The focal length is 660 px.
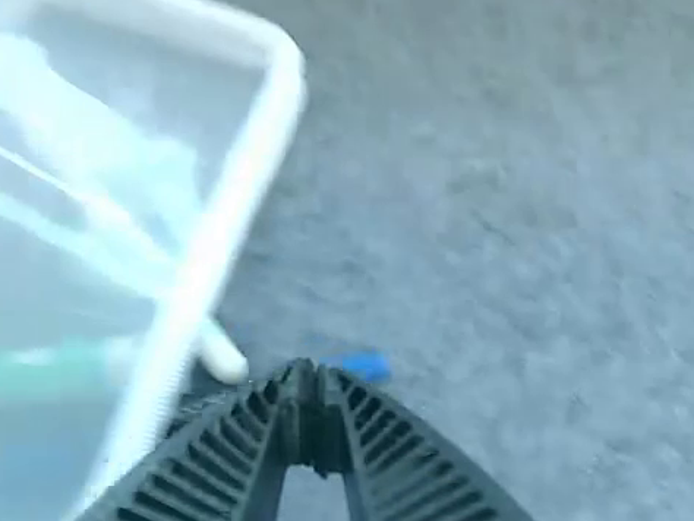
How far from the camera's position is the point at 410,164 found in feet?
0.846

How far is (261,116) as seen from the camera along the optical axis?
10.52 inches

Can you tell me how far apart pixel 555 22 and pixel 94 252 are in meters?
0.218

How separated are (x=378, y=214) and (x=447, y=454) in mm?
156

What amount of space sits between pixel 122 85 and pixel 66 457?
0.152 metres

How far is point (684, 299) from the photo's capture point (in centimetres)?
23.0

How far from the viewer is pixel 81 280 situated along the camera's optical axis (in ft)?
0.784

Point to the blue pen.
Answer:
(365,368)

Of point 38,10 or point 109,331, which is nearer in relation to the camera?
point 109,331

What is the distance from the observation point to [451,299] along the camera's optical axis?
0.757 feet

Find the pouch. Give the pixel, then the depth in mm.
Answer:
[66,236], 247 mm

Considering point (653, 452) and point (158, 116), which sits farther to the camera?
point (158, 116)

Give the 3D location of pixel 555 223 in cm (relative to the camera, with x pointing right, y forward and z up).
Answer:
(7.8, 24.5, 1.4)

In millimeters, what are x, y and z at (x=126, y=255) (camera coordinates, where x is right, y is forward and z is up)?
(-80, 241, 2)

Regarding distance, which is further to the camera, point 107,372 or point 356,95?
point 356,95

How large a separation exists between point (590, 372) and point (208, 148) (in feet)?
0.540

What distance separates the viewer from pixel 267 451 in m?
0.105

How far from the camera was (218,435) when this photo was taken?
0.341ft

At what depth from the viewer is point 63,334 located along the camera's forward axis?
0.754 feet
